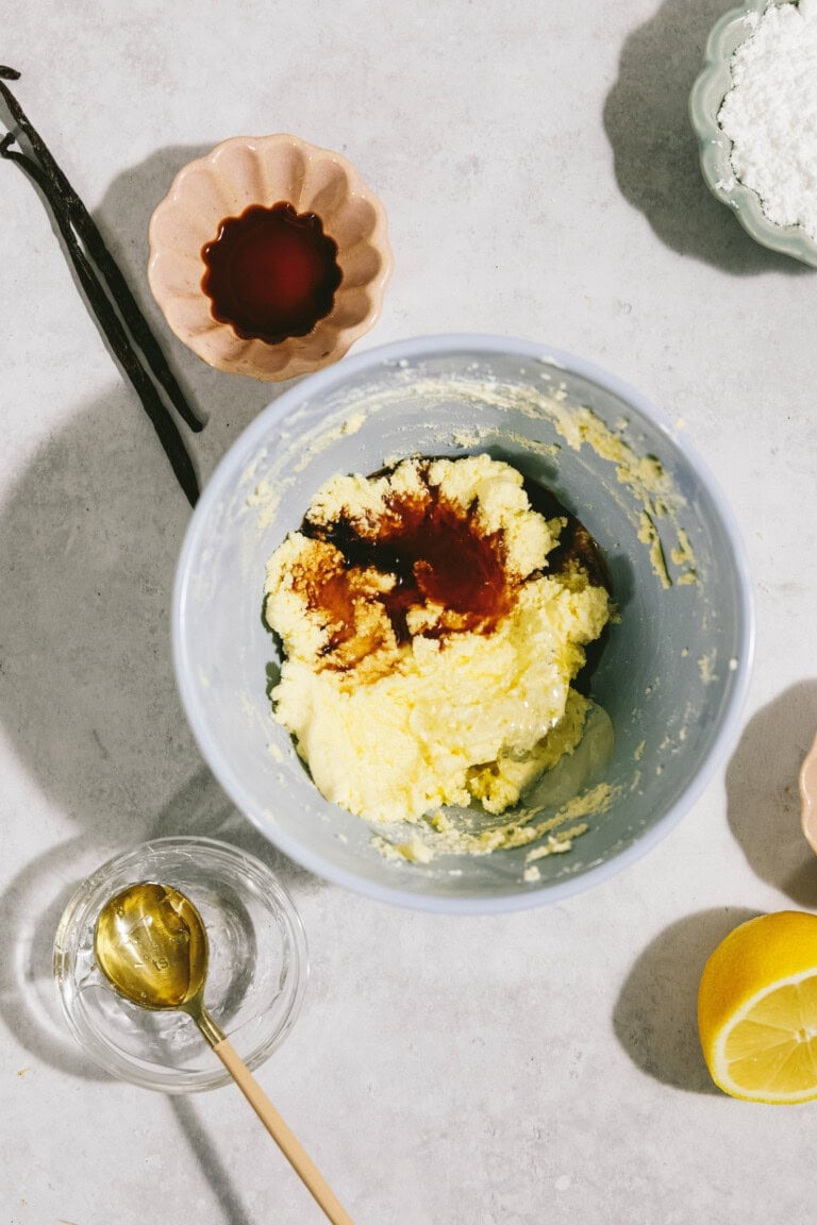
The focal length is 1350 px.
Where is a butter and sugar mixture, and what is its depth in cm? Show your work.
Pixel: (430, 638)
Edges: (401, 819), (463, 458)
Apparent size = sqrt((463 - 401)^2 + (819 - 458)^2) = 366 px
Physical size: about 12.8 cm
Distance from the camera = focal length * physical size / apparent size = 1350 * 12.8 / 366 = 47.2 cm
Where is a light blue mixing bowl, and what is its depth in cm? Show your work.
Pixel: (589, 473)
Edges: (178, 571), (751, 625)
Apparent size = sqrt((751 - 178)^2 + (625 - 571)^2) = 576 px
Physical size: about 18.9 cm
Distance from the camera = focal length * physical size / apparent size = 1350 * 18.9 / 576 = 44.3 cm
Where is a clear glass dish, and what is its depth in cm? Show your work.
Pixel: (233, 970)
Edges: (94, 1058), (274, 879)
Apparent size = sqrt((274 - 94)^2 + (1058 - 879)^2) = 254 px
Physical size: about 9.5 cm
Distance from the camera = focal length * physical size / apparent size = 1350 * 9.5 / 254 = 50.5 cm
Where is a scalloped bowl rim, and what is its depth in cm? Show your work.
Pixel: (323, 323)
Edges: (267, 135), (277, 380)
Apparent size = sqrt((277 - 267)^2 + (380 - 135)^2) = 245 px
Physical size: about 8.7 cm
Distance from the camera = focal length * physical size / apparent size = 1350 * 8.7 / 245 = 47.9 cm
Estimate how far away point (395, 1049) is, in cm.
50.8
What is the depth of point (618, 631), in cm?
48.0
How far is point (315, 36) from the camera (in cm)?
51.0
